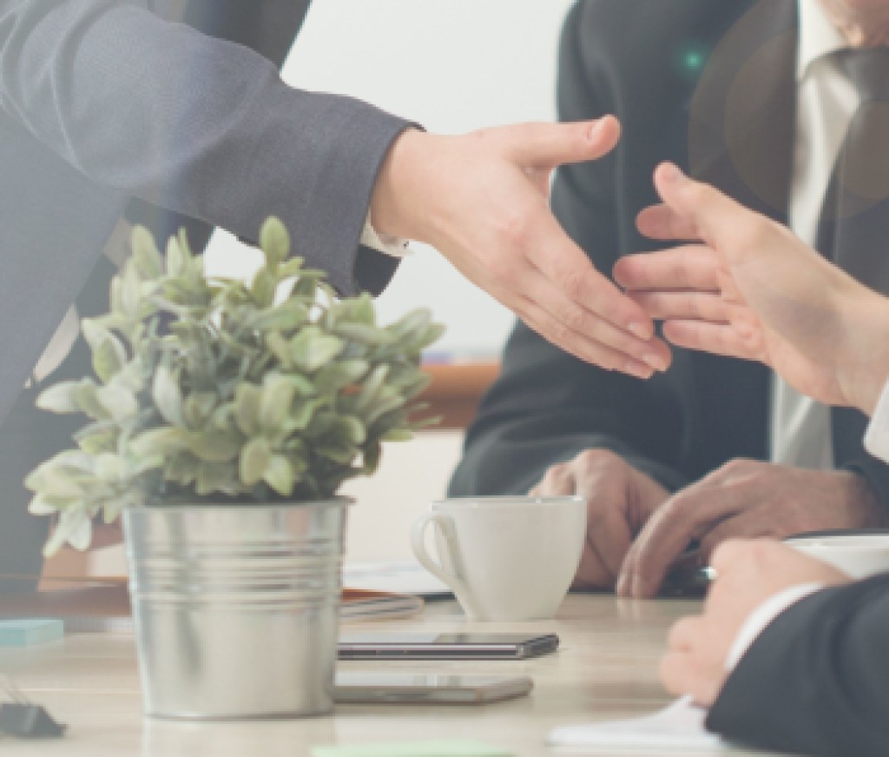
(1) what length is the potted plant near (229, 467)
Solution: 250 mm
(2) what length is the smartphone near (445, 646)
Solution: 136 mm
(3) The white coffee cup near (505, 552) width?
Solution: 121 mm
(4) I need the width of the metal bucket planter near (235, 607).
Solution: 108 mm
